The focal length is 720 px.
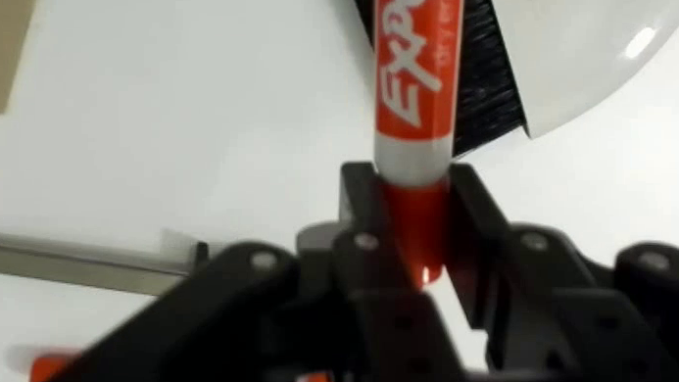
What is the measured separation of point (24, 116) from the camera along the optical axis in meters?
0.37

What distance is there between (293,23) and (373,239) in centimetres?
25.9

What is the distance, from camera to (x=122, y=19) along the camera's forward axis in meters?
0.35

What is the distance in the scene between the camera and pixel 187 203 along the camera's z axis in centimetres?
40.8

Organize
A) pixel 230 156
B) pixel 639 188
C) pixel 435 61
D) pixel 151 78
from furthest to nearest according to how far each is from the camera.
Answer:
pixel 639 188, pixel 230 156, pixel 151 78, pixel 435 61

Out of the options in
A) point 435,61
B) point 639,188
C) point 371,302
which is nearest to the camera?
point 371,302

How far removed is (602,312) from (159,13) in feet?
0.99

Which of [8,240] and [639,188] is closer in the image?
[8,240]

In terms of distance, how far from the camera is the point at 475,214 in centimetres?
14.6

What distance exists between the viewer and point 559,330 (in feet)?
0.34

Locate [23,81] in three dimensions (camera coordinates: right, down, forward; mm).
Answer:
(-165, -57, 358)

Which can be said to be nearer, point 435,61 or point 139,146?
point 435,61

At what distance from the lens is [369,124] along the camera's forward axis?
40.5 cm

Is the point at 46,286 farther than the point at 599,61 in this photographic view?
Yes

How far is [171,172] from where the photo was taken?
39.7 centimetres

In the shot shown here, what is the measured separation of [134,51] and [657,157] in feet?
1.03

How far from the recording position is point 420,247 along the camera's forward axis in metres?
0.17

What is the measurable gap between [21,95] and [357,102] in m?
0.18

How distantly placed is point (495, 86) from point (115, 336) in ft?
1.03

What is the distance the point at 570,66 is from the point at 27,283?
32.7 cm

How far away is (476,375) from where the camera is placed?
10.0cm

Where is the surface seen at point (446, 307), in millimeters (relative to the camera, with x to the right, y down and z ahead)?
(67, 74, 477)

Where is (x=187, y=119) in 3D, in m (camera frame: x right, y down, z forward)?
(-0.083, -0.039, 0.385)
